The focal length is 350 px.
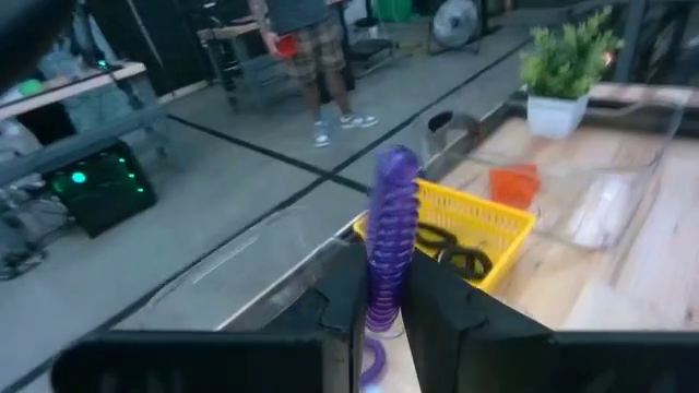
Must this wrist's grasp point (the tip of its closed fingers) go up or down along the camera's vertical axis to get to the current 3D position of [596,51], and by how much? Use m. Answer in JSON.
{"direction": "up", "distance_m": 0.220}

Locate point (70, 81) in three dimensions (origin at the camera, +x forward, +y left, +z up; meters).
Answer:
(2.470, 1.988, 0.841)

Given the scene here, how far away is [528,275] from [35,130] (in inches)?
132.11

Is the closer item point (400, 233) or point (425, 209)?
point (400, 233)

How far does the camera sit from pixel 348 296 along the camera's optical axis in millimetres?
71

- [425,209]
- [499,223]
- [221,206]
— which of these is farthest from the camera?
[221,206]

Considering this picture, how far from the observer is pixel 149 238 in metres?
2.269

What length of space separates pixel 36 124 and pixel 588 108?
3.353 metres

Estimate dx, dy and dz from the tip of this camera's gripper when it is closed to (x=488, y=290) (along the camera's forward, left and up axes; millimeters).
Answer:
(210, -114, -63)

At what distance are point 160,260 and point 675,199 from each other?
2.254 metres

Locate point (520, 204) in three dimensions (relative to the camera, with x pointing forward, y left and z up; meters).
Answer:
(0.440, -0.210, -0.005)

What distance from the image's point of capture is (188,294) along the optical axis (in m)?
0.314

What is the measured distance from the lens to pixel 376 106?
316.3 centimetres

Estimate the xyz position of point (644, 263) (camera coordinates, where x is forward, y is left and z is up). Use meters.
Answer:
(0.338, -0.283, -0.061)

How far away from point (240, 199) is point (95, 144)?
46.05 inches

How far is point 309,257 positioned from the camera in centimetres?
41.3

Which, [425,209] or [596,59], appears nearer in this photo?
[425,209]

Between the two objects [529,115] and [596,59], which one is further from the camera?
[529,115]

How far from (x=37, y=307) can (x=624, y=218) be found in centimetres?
262.0

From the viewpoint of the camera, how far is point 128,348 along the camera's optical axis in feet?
0.116

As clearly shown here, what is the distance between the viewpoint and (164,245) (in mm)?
2171

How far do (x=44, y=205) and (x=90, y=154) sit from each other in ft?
2.096

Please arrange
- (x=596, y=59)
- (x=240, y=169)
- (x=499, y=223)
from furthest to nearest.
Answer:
1. (x=240, y=169)
2. (x=596, y=59)
3. (x=499, y=223)

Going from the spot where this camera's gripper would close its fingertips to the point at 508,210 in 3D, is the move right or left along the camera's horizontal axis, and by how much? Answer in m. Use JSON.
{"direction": "right", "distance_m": 0.148}

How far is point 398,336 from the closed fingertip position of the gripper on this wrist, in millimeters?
248

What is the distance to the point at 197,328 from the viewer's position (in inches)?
13.50

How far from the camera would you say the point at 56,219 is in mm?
2667
